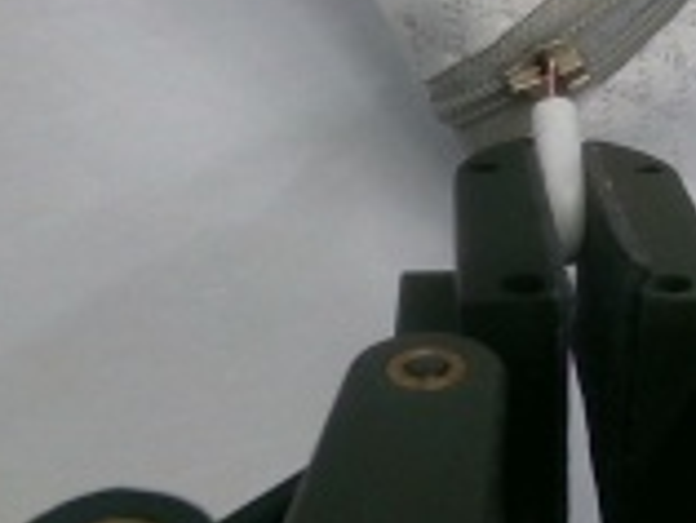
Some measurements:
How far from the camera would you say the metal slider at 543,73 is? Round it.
12 cm.
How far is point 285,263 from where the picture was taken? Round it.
13 cm.
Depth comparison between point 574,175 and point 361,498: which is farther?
Point 574,175.
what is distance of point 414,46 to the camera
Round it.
12 cm.
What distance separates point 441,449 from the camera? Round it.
7 cm.
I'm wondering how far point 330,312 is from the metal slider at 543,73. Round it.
4 cm.
